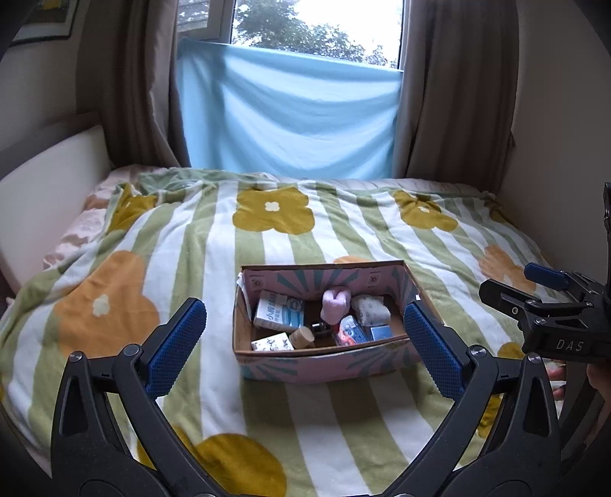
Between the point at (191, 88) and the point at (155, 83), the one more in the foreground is the point at (155, 83).
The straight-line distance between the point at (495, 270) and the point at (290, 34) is 125.7 cm.
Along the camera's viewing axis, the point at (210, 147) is 103.0 cm out.
